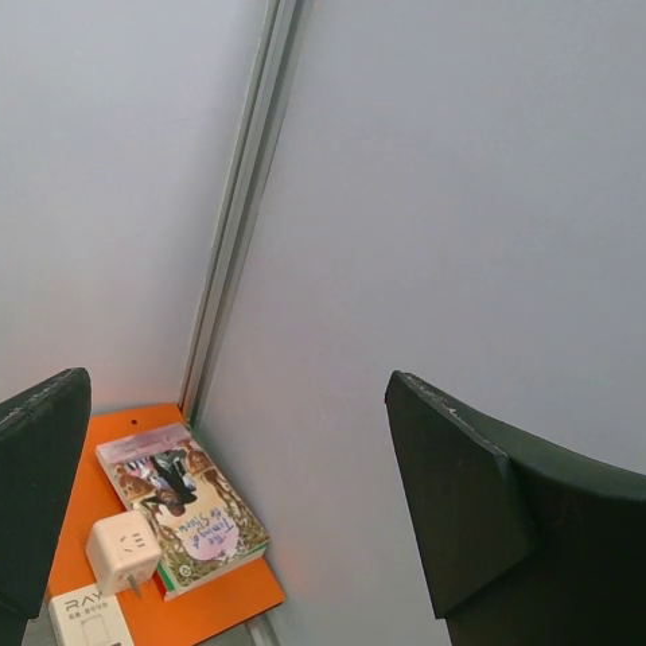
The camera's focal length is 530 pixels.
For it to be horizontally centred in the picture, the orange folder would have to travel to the right.
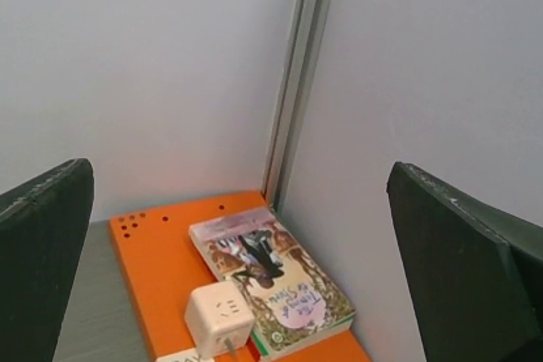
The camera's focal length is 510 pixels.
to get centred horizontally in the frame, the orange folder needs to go right.
